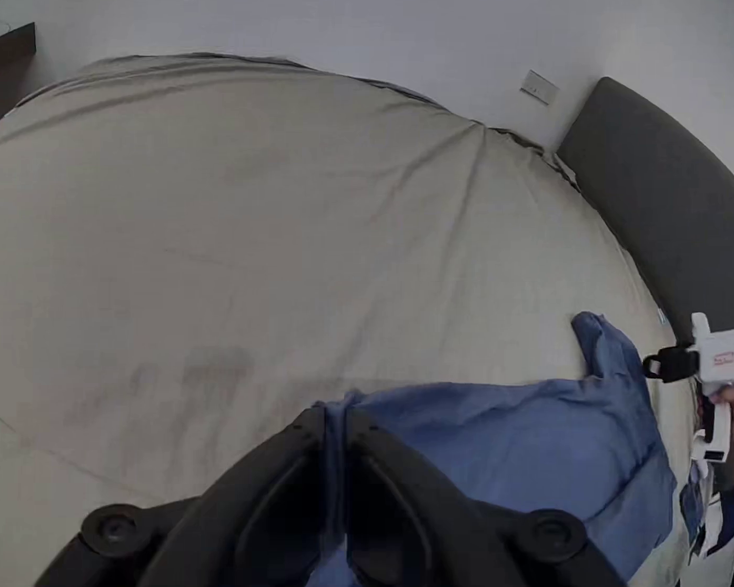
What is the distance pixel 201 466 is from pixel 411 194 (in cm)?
43.8

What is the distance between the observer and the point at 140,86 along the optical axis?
44.7 centimetres

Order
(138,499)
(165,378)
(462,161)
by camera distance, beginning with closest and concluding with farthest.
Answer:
(138,499) < (165,378) < (462,161)

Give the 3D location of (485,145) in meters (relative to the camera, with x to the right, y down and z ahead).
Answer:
(0.369, -0.442, 0.795)

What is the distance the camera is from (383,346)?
0.897 feet

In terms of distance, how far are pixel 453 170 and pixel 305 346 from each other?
493mm

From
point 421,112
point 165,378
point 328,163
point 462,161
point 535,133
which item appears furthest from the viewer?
point 535,133

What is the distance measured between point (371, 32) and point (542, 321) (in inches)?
38.10

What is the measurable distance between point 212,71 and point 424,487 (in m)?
0.92

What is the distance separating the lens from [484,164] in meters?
0.68

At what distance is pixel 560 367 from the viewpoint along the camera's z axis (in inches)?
13.31

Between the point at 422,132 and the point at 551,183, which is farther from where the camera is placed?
the point at 551,183

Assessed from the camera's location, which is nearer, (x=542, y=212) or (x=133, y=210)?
(x=133, y=210)

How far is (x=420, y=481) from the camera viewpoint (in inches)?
2.63

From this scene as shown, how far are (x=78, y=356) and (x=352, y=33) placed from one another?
107.1cm

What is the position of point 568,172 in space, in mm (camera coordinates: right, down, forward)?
(856, -490, 1010)

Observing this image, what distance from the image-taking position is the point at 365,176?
1.438 feet

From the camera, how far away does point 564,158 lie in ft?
3.48

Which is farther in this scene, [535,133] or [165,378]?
[535,133]

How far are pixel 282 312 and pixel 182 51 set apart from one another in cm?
104.8

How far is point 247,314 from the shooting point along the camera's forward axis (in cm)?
24.5

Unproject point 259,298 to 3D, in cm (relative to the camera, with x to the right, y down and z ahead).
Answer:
(-9.7, 0.5, 25.8)

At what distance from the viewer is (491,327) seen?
1.104ft
